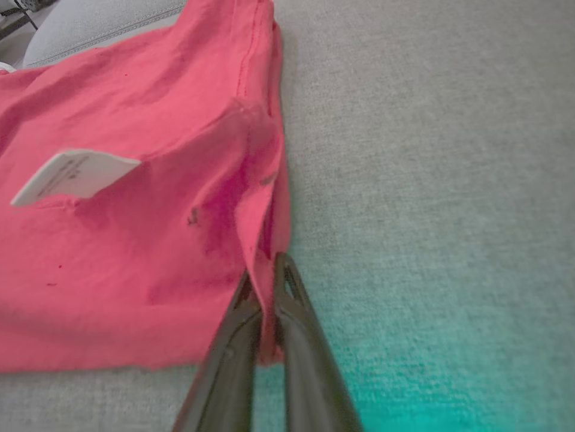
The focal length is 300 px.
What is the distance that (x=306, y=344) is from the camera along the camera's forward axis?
2.56 inches

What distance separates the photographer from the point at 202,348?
0.305 feet

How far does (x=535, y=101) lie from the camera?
131mm

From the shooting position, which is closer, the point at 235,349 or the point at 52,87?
the point at 235,349

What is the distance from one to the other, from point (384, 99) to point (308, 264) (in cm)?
8.9

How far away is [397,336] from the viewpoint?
0.300ft

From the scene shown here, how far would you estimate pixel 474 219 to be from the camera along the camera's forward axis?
107 millimetres

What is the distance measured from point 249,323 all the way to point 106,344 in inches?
2.50

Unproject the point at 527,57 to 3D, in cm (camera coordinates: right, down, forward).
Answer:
(11.3, -7.4, 14.7)

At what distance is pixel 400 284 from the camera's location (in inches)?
3.90

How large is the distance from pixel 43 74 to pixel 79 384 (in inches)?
8.97

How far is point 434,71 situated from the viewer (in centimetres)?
15.1

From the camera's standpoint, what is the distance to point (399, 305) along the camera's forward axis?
9.6 cm

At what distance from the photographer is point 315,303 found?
3.95 inches

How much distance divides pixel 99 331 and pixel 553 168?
0.575 feet

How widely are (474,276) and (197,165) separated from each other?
10.0 centimetres

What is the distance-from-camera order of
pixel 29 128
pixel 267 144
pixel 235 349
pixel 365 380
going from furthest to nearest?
pixel 29 128
pixel 267 144
pixel 365 380
pixel 235 349

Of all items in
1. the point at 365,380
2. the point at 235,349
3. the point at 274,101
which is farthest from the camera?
the point at 274,101

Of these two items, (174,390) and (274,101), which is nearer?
(174,390)

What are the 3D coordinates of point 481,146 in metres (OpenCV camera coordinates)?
(0.076, -0.027, 0.122)

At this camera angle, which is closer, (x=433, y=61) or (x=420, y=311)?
(x=420, y=311)

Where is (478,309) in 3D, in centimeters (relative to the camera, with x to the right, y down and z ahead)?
(5.9, 2.9, 9.2)

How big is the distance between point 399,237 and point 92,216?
125 mm
